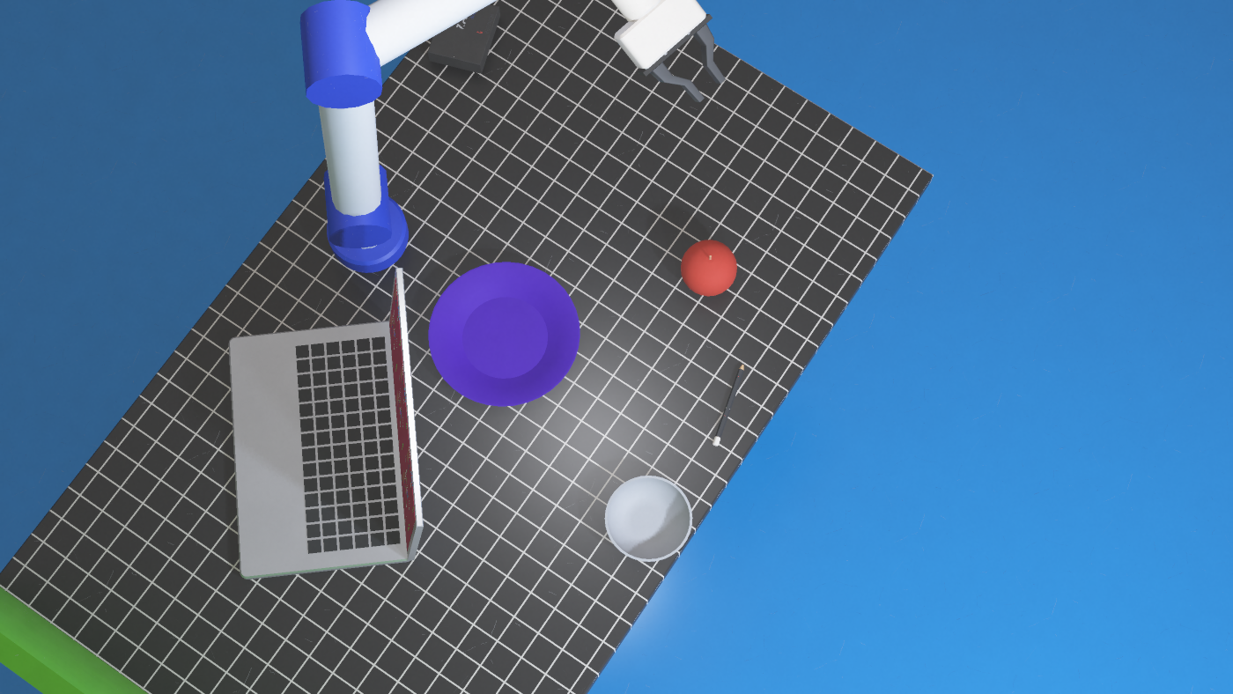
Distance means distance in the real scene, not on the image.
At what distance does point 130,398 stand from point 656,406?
1.096m

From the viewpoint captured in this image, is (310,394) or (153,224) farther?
(153,224)

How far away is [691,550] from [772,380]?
680 millimetres

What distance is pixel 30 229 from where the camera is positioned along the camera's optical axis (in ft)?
9.819

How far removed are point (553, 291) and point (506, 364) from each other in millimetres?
109

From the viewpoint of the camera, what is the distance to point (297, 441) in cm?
217.9

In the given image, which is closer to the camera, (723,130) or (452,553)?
(452,553)

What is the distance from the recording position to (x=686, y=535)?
2.122 meters

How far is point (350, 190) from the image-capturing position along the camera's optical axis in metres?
2.050

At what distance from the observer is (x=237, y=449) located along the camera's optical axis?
7.141 feet

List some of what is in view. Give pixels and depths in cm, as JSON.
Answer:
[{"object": "bowl", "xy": [648, 518], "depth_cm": 215.8}, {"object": "plate", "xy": [504, 334], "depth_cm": 222.8}]

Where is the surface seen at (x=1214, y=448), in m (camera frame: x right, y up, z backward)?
(0.966, -0.164, -2.875)

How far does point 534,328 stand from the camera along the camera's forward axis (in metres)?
2.230

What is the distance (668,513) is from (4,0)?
1.695m

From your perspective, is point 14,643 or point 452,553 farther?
point 452,553

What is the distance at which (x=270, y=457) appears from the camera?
7.131 feet

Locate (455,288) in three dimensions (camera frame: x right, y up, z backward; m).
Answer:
(-0.202, 0.073, -2.230)

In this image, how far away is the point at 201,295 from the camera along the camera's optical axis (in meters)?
2.957
